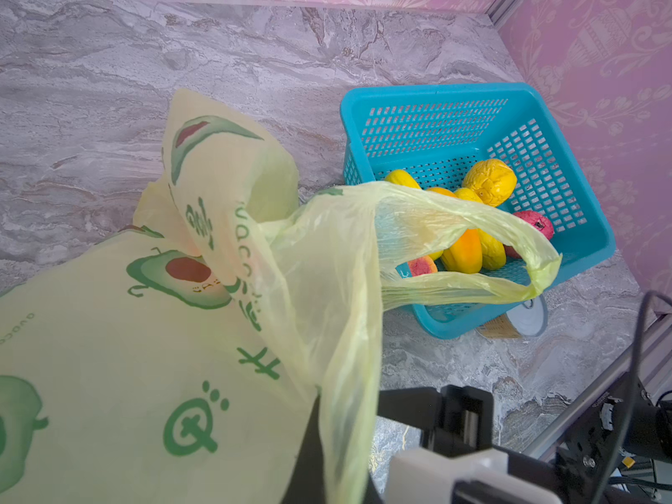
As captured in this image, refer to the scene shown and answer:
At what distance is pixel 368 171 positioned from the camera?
0.937 ft

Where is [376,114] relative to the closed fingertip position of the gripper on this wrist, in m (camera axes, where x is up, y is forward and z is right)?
(0.205, 0.246, 0.051)

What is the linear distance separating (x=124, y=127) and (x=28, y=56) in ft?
0.399

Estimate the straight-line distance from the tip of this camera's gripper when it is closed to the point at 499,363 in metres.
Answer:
0.399

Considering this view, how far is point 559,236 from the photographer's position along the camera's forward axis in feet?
1.440

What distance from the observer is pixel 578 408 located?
43.0 cm

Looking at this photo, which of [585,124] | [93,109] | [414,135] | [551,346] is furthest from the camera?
[585,124]

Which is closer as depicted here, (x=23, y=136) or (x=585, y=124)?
(x=23, y=136)

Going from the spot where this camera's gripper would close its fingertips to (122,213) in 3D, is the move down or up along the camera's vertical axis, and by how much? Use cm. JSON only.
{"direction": "up", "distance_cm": 8.8}

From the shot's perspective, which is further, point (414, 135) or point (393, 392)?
point (414, 135)

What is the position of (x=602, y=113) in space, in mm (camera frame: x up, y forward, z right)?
(268, 590, 552)

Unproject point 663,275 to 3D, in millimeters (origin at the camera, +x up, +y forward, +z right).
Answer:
(-44, 579, 658)

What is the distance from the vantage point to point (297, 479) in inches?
2.45

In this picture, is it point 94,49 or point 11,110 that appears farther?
point 94,49

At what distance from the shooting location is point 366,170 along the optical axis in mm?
285

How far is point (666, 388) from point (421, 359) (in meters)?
0.497

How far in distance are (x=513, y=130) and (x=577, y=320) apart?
315mm

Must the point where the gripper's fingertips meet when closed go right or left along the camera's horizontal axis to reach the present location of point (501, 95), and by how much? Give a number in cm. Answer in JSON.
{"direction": "right", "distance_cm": 24.4}

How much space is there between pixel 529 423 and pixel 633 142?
55.6 cm

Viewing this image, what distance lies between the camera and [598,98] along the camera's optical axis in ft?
1.934

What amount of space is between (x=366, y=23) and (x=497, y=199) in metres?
0.376

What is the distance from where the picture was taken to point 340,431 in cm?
7.6

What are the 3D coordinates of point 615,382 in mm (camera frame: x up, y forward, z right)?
(-197, 465, 449)

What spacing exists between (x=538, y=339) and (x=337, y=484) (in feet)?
1.623

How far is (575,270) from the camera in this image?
353mm

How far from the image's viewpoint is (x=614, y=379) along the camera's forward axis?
1.540 feet

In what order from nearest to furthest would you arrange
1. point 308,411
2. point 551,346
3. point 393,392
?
1. point 308,411
2. point 393,392
3. point 551,346
